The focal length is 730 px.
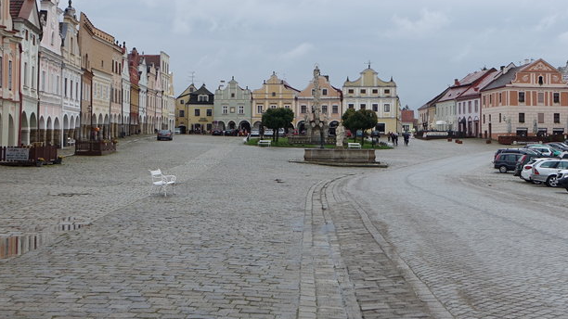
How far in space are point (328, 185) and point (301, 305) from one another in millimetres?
21289

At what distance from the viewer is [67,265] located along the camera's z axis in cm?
1019

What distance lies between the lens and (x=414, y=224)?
16.4 meters

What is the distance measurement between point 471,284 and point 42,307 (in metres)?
5.15

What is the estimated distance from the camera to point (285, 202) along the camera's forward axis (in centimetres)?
2102

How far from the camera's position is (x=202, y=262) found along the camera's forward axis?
415 inches

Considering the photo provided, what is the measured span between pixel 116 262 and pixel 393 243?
206 inches

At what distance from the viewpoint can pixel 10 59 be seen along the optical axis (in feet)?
152

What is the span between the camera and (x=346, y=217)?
17696 millimetres

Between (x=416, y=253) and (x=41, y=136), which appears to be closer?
(x=416, y=253)

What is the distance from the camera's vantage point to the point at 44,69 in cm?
5501

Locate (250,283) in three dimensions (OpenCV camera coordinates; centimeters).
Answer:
(-40, 152, 920)

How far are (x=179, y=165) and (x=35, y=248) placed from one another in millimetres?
29373

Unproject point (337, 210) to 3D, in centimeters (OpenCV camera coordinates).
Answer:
(145, 134, 1957)

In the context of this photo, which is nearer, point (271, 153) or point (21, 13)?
point (21, 13)

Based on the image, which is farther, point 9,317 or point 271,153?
point 271,153

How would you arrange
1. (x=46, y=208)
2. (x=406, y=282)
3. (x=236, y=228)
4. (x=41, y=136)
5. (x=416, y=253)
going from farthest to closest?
(x=41, y=136) → (x=46, y=208) → (x=236, y=228) → (x=416, y=253) → (x=406, y=282)

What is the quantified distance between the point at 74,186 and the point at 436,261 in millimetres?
16581

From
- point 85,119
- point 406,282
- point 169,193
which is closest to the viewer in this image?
point 406,282

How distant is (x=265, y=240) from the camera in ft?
43.0

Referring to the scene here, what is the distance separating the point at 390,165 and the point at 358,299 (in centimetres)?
4321

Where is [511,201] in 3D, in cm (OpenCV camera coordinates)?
(751, 140, 2362)

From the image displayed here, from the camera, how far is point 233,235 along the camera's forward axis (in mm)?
13656
